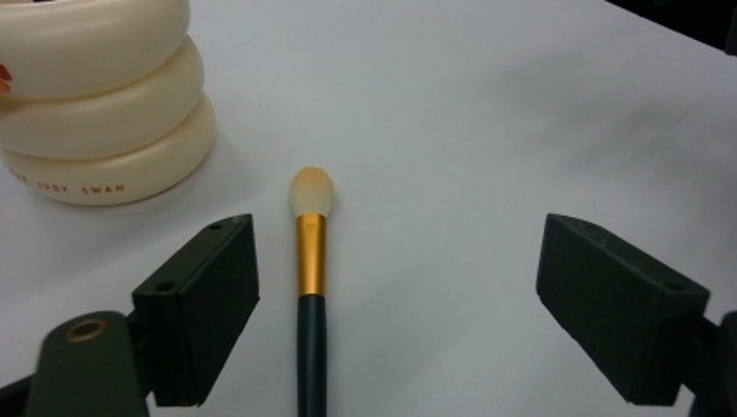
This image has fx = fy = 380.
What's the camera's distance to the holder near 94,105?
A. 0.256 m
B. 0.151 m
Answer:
B
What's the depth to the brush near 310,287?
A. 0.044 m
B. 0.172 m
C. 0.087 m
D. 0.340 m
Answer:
B
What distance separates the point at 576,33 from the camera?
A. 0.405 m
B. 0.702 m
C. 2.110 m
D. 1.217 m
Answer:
A
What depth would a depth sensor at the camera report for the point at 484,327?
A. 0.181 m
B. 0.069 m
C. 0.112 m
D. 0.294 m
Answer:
A
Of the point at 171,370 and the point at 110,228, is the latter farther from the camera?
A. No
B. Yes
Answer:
B
